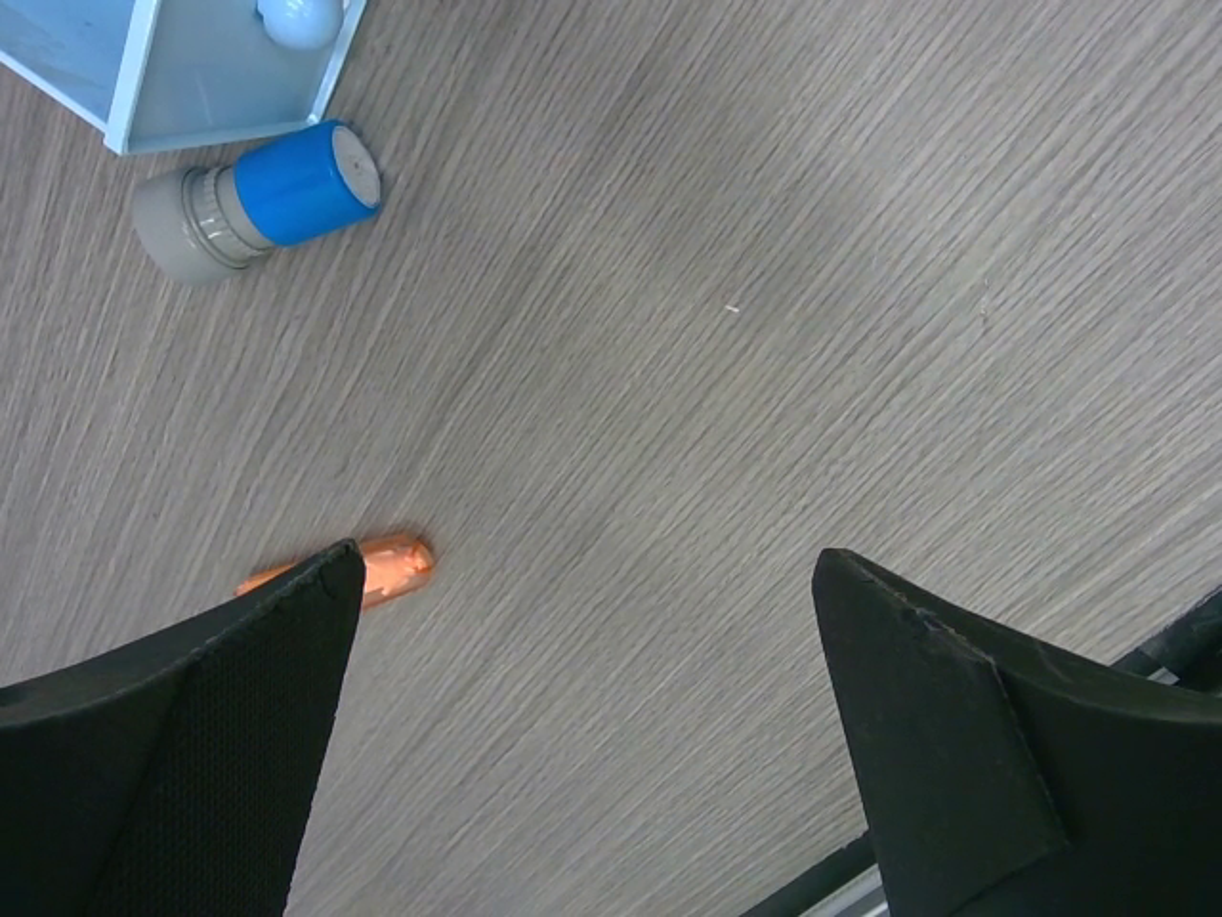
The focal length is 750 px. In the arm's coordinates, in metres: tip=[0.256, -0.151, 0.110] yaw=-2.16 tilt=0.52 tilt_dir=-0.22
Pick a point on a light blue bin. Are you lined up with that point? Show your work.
Light blue bin: at (167, 75)
Spot straight below the gripper: (659, 403)
Gap right in the image ≈ -0.096 m
Gap up in the image ≈ 0.088 m
Image right, in the arm's axes = (cos(yaw), sin(yaw)) = (cos(-2.16), sin(-2.16)) = (-0.556, -0.831)
Image up, in the arm's axes = (-sin(yaw), cos(yaw)) = (0.831, -0.556)
Move = gap right · image right + gap up · image up = -0.096 · (-0.556, -0.831) + 0.088 · (0.831, -0.556) = (0.127, 0.031) m
Goal = tip + move = (0.256, -0.151) + (0.127, 0.031) = (0.383, -0.120) m
Distance to move = √(0.127² + 0.031²) = 0.131 m
Lined up (within 0.02 m)? 0.131 ≥ 0.02, so no
